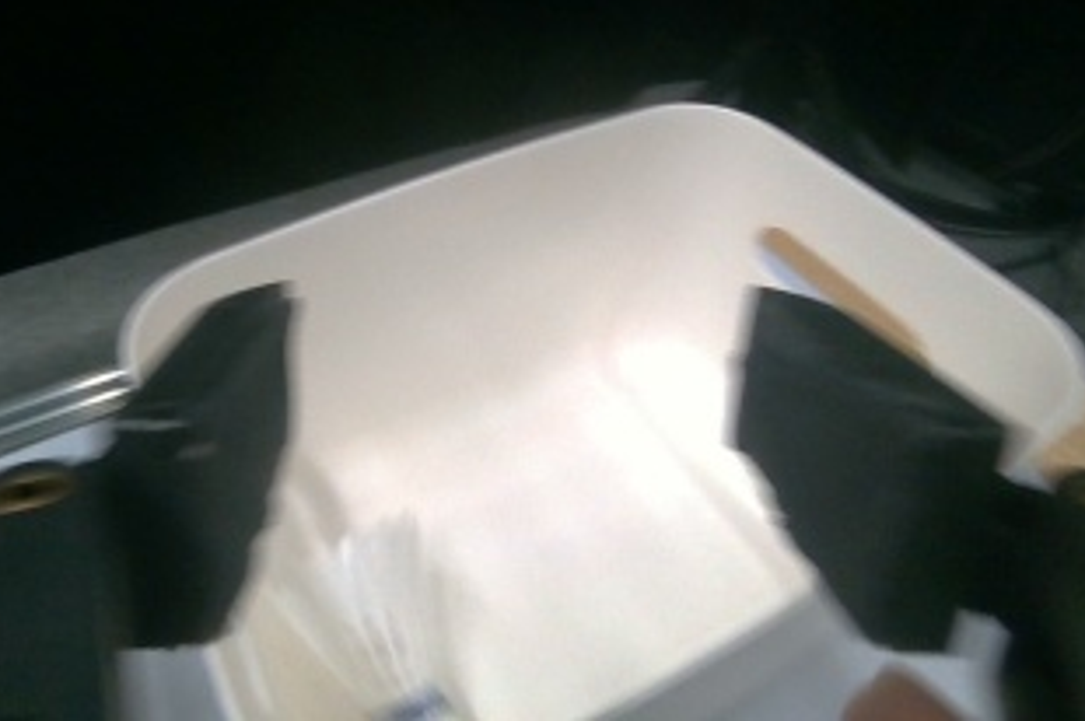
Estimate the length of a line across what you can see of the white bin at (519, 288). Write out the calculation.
True size ≈ 23.2 cm
Opposite edges: (440, 575), (785, 138)
Apparent size = √((785 - 440)² + (575 - 138)²) = 557 px
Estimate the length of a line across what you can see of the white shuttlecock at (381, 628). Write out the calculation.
True size ≈ 5.1 cm
Opposite edges: (316, 647), (437, 613)
Apparent size = √((437 - 316)² + (647 - 613)²) = 126 px
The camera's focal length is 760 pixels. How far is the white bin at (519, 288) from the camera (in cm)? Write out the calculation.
Distance from the camera = focal length · true size / apparent size = 760 · 23.2 / 557 = 31.7 cm
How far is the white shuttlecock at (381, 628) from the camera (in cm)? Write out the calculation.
Distance from the camera = focal length · true size / apparent size = 760 · 5.1 / 126 = 30.8 cm
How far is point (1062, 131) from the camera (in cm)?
120.7
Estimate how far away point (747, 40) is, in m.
1.447
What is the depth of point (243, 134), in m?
1.272
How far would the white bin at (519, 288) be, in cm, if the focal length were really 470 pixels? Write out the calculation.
Distance from the camera = focal length · true size / apparent size = 470 · 23.2 / 557 = 19.6 cm
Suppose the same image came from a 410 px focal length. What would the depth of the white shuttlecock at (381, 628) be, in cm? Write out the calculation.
Distance from the camera = focal length · true size / apparent size = 410 · 5.1 / 126 = 16.6 cm
